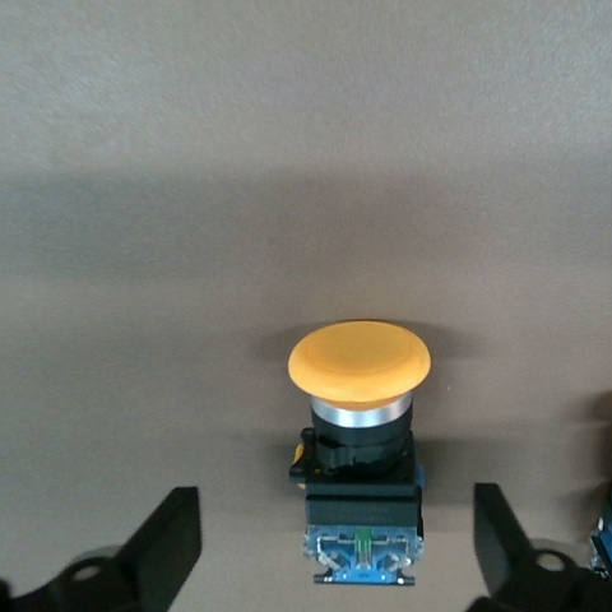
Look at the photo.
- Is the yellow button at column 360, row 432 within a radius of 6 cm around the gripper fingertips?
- yes
